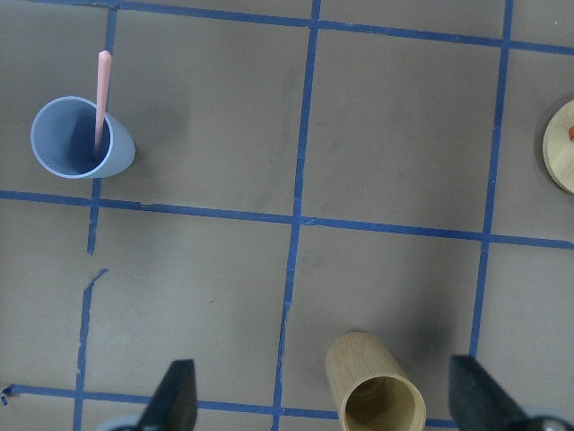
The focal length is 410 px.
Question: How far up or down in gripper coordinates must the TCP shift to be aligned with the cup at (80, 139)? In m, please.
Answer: Up 0.116 m.

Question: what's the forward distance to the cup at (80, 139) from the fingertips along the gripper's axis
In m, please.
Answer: 0.333 m.

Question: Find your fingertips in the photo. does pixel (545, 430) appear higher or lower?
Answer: Lower.

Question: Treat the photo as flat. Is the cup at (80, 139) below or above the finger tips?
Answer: Above.

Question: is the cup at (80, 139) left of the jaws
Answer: Yes.

